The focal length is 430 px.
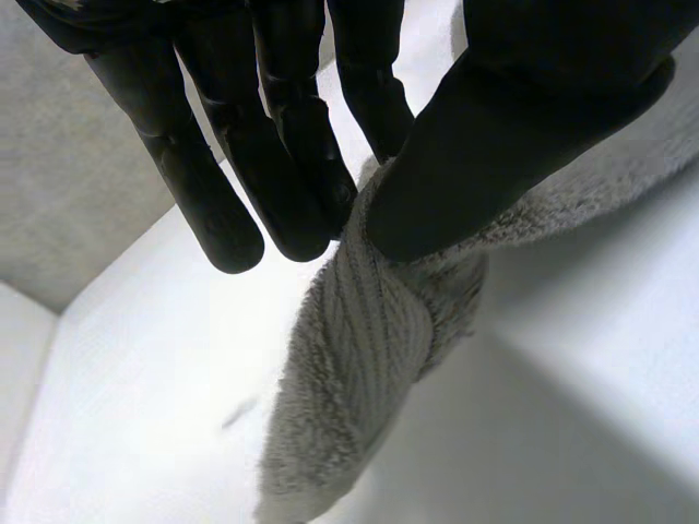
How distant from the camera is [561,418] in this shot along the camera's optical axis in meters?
0.175

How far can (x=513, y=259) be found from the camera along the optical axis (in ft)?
0.793

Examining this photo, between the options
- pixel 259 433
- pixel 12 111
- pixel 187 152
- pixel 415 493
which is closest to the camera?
pixel 187 152

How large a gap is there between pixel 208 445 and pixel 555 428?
21.1cm

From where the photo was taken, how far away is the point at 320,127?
0.142 meters

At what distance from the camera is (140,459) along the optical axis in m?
0.314

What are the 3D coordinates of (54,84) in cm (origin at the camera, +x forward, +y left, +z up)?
(62.4, 43.6, 26.7)

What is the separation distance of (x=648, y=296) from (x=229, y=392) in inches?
10.11

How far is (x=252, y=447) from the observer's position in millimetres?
254

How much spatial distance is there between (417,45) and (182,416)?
51.5cm

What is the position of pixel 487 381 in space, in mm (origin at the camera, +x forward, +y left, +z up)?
(201, -64, -55)

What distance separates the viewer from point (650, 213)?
0.708 feet

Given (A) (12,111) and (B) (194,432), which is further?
(A) (12,111)

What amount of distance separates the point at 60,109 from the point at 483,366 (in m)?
0.719

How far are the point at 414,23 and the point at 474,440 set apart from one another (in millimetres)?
627

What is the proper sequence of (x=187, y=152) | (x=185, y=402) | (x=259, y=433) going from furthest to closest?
(x=185, y=402) > (x=259, y=433) > (x=187, y=152)

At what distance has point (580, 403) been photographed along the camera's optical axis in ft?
0.576

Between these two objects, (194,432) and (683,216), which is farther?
(194,432)

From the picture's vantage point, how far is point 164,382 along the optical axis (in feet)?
1.202

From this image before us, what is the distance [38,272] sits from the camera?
27.69 inches

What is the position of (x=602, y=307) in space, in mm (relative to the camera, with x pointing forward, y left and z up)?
(196, -116, -19)

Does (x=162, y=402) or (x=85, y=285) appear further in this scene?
(x=85, y=285)

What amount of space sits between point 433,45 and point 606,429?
1.603 ft
